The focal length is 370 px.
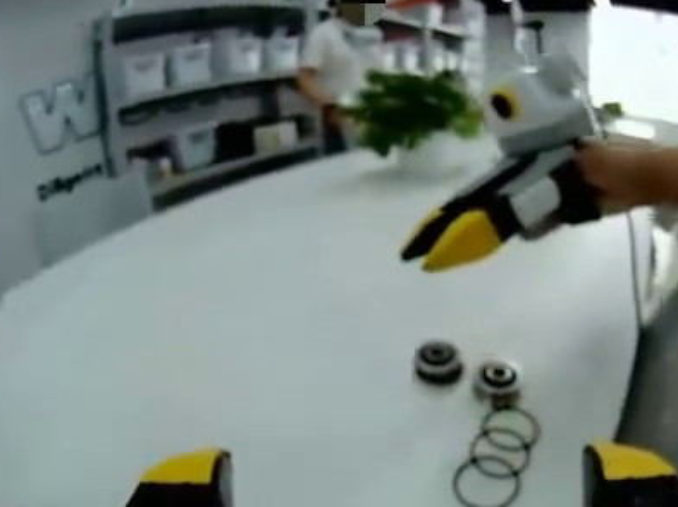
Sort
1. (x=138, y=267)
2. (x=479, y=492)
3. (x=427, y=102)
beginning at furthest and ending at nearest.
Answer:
(x=427, y=102), (x=138, y=267), (x=479, y=492)

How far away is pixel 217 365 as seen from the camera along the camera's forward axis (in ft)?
1.169

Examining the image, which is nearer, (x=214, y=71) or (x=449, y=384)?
(x=449, y=384)

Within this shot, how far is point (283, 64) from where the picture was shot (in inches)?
88.42

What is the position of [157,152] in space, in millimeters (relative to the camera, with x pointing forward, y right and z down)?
(2383, -1346, -750)

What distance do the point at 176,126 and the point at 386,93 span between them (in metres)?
2.108

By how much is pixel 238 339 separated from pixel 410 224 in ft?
1.236

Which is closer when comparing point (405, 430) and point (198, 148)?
point (405, 430)

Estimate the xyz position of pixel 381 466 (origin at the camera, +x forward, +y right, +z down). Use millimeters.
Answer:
(224, 25, 149)

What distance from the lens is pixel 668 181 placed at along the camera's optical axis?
18.9 cm

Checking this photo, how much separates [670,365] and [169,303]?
624 mm

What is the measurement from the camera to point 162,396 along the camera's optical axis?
0.320 metres

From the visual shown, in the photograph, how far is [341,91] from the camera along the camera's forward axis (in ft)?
5.344

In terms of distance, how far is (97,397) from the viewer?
1.060 feet

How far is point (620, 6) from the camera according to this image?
2.900 metres

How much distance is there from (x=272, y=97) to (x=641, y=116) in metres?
4.401

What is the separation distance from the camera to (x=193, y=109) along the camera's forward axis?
8.084ft

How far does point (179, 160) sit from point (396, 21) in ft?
7.367

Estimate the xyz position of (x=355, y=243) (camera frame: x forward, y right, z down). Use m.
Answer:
(0.598, 0.026, -0.017)

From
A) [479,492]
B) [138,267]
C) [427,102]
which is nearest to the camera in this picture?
[479,492]

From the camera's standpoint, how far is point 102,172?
213.3cm

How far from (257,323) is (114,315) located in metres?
0.271

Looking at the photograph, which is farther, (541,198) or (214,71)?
(214,71)
